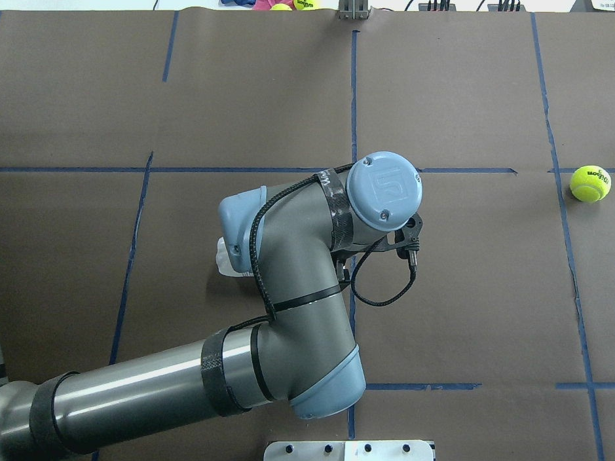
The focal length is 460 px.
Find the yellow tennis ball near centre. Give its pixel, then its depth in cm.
(591, 184), 82.5 cm
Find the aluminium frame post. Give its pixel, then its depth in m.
(353, 4), 0.990 m
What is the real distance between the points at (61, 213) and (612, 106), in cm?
111.0
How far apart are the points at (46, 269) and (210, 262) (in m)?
0.29
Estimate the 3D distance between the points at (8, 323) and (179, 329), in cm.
29.5
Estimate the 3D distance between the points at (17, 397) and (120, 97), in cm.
68.6
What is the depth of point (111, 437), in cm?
42.7
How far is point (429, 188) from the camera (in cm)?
88.8
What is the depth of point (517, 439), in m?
0.73
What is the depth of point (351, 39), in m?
1.02
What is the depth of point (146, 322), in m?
0.79
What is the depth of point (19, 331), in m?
0.78
